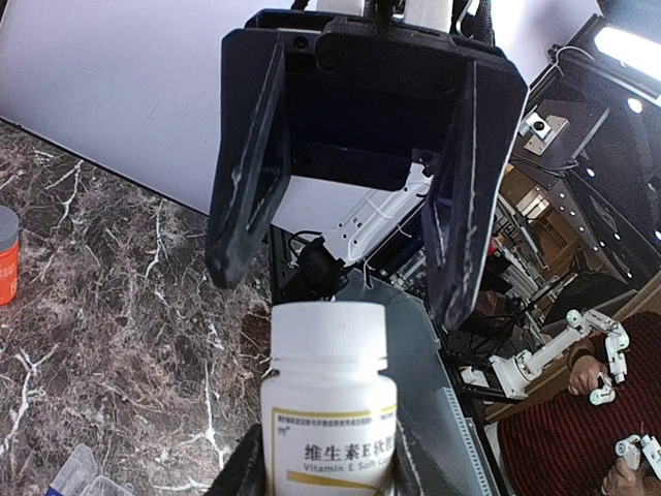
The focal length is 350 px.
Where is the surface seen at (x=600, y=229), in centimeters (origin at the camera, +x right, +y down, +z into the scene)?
(424.4, -30.0, 424.0)

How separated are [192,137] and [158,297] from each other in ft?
1.073

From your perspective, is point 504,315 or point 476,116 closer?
point 476,116

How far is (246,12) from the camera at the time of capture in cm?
49.2

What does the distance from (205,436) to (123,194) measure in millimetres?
418

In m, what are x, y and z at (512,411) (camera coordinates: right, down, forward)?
(0.623, 0.528, 0.959)

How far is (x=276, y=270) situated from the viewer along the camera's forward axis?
27.11 inches

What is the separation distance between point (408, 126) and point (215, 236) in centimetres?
8.8

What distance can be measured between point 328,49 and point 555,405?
1.114 metres

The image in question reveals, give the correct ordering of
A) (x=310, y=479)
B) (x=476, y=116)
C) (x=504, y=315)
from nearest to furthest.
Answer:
1. (x=310, y=479)
2. (x=476, y=116)
3. (x=504, y=315)

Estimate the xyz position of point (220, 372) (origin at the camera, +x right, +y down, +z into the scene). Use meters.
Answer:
(-0.136, 0.165, 0.444)

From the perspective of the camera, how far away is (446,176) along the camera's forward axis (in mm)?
122

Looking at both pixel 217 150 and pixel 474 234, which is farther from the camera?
pixel 217 150

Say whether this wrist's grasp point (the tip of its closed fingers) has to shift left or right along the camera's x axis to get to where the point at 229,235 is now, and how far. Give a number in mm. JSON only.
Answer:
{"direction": "left", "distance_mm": 25}

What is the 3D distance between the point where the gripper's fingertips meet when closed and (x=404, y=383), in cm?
65.6

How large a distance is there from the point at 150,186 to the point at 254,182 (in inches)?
27.01

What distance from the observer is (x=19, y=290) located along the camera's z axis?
313 mm

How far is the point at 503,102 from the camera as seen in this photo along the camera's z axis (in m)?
0.092

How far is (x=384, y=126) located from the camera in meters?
0.132

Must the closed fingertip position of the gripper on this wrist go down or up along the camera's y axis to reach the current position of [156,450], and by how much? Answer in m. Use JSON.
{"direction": "down", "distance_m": 0.162}

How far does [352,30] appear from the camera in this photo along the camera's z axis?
10.2 centimetres

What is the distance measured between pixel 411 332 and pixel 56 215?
0.803 meters

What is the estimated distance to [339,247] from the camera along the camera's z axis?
0.856m

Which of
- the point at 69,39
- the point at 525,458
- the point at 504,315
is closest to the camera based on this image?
the point at 69,39

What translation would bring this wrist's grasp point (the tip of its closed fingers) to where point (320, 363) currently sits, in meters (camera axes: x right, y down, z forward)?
(-0.003, -0.029, -0.016)

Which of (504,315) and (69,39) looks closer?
(69,39)

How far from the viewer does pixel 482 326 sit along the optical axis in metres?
3.321
